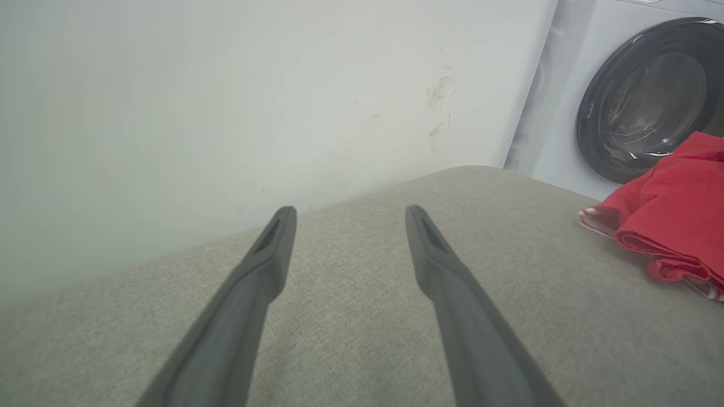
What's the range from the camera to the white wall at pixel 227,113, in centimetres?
37.6 centimetres

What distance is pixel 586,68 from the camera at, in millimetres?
701 millimetres

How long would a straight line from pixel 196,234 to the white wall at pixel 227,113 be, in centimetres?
18.1 centimetres

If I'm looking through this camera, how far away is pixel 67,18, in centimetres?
25.0 centimetres

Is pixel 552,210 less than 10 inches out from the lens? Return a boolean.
false

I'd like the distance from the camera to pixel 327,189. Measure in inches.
21.0 inches

